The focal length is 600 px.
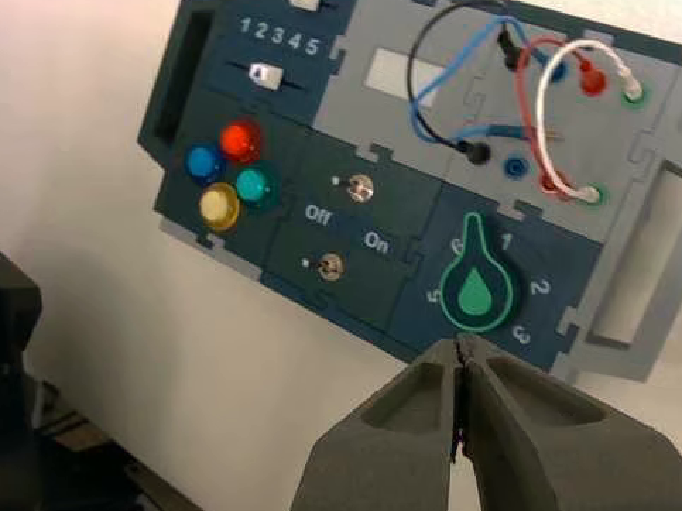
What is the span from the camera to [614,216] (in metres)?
0.303

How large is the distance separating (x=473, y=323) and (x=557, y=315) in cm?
4.7

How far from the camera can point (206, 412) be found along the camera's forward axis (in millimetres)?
567

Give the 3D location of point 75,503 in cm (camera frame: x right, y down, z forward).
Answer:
(-23.1, 22.0, 57.1)

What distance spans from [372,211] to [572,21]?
6.34 inches

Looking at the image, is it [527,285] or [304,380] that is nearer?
[527,285]

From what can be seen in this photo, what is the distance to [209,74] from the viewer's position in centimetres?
44.8

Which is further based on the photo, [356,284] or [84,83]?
[84,83]

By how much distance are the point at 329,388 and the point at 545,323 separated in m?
0.226

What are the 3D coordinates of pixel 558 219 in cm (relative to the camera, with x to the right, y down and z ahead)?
(12.1, -2.0, 31.9)

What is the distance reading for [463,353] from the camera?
0.125 m

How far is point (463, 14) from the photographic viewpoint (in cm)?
34.8

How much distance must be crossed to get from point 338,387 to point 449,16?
29.6 centimetres

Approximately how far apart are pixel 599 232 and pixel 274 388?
31.9 cm

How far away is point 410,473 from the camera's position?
74 millimetres

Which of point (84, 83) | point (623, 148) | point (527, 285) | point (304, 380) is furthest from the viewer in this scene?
point (84, 83)

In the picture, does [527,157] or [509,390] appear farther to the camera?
[527,157]

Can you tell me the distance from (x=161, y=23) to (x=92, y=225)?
21.3 cm

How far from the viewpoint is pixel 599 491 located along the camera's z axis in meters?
0.069

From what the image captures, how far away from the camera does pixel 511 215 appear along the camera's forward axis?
0.333 metres

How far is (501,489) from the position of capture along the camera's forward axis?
0.342 ft

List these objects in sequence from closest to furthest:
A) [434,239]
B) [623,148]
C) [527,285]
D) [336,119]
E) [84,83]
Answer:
[623,148] → [527,285] → [434,239] → [336,119] → [84,83]

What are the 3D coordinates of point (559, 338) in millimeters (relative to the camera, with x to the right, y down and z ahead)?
(121, 46, 318)
